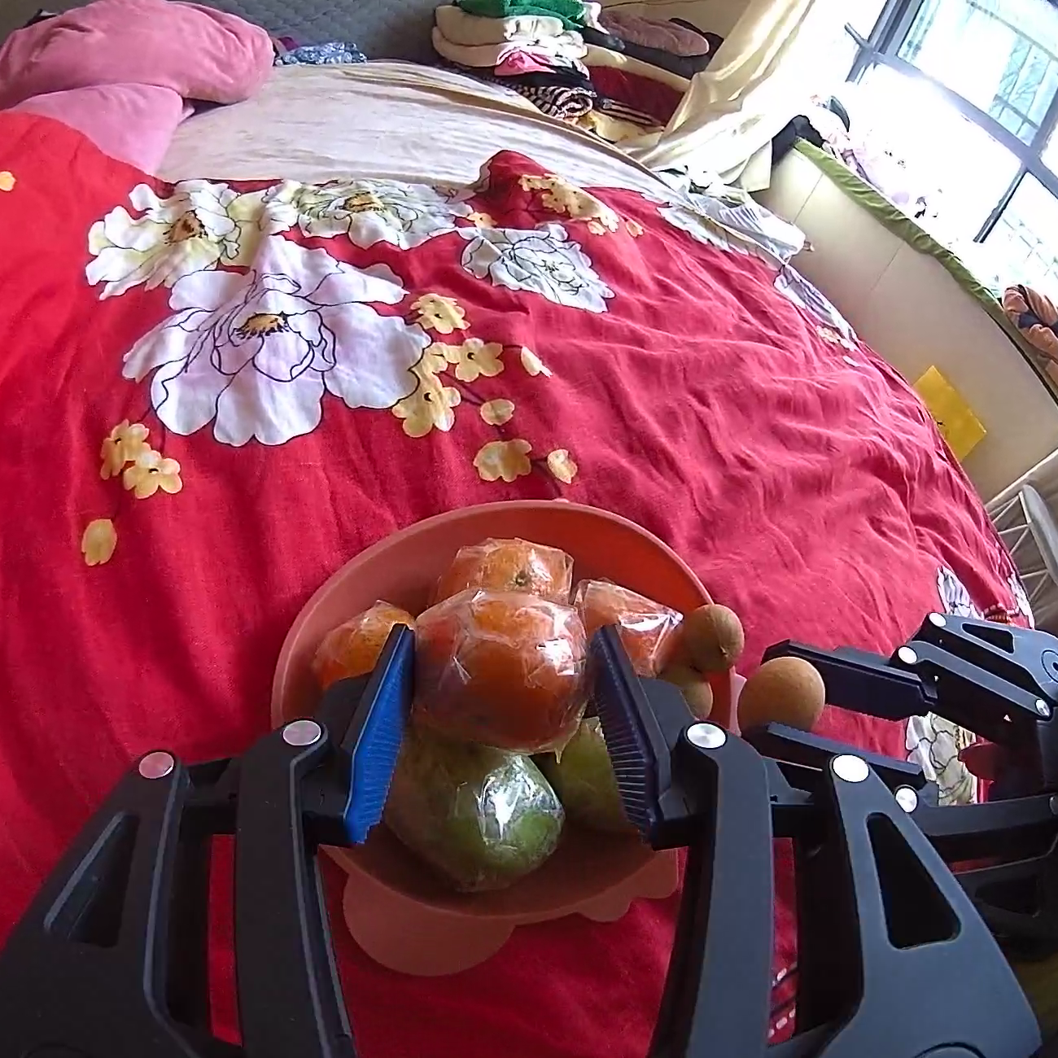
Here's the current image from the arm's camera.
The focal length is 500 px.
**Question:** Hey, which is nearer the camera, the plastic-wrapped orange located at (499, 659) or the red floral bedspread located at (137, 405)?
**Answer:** plastic-wrapped orange

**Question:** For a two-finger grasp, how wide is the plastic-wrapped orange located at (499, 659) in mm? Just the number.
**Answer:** 39

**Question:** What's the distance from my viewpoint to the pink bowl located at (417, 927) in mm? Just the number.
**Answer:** 102

